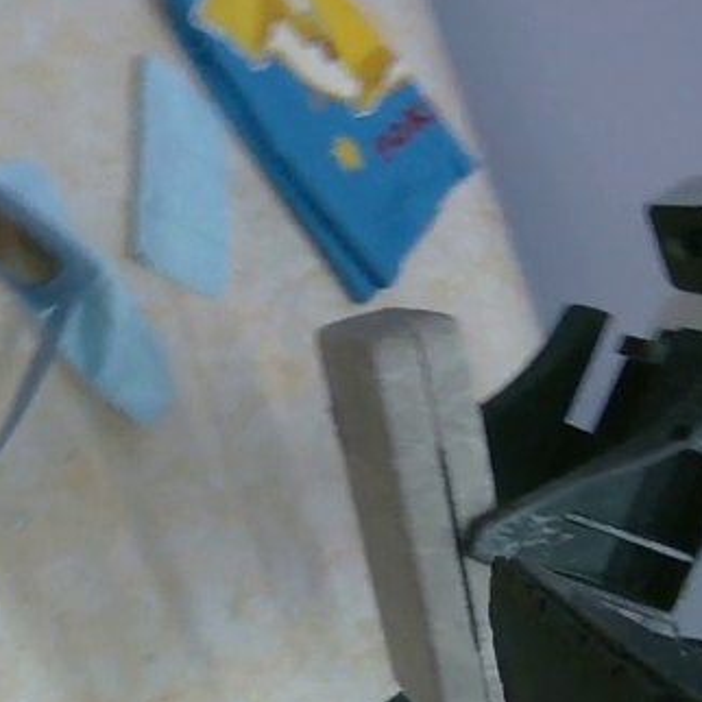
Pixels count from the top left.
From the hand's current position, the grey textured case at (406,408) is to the right.
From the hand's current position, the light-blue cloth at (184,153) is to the left.
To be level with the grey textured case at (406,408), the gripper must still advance 11.1 cm.
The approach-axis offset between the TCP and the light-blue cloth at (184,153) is 38.1 cm.
